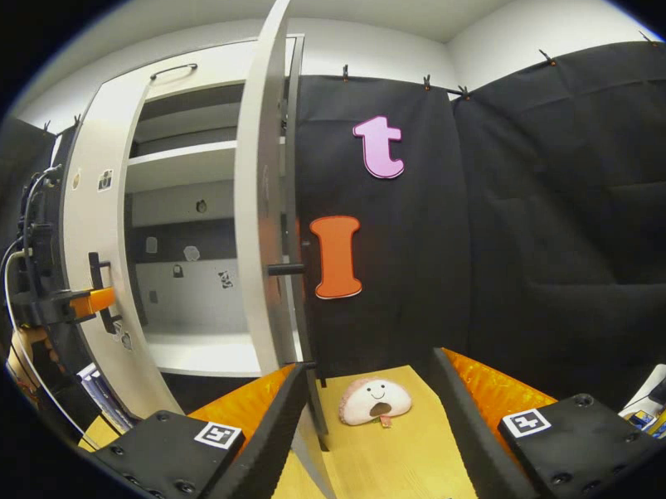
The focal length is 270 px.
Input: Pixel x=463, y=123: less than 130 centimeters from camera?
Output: Yes.
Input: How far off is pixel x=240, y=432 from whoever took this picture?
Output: 6.6 centimeters.
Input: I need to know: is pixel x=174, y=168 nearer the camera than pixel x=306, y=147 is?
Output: Yes.
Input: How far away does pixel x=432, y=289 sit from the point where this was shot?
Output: 90.8 centimeters.
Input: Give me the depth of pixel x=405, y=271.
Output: 88.5 centimeters.
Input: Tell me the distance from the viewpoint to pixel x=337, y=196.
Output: 83.5 centimeters.
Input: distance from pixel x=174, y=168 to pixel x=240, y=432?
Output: 52.0 centimeters.
